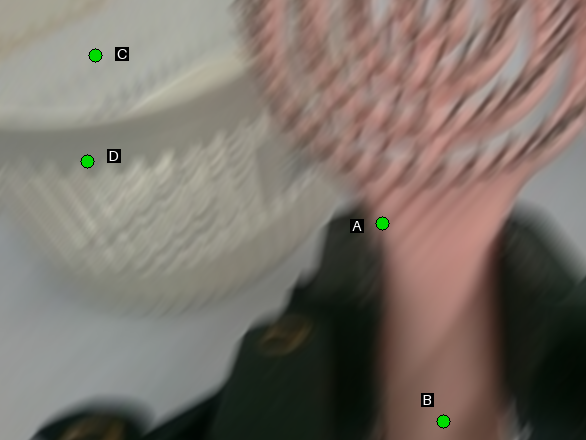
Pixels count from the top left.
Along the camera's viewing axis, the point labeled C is 240 millimetres out.
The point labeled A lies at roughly 80 millimetres from the camera.
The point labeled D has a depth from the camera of 158 millimetres.
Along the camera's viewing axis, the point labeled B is 79 millimetres out.
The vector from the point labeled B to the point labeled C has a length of 216 millimetres.
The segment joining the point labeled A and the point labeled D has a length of 105 millimetres.
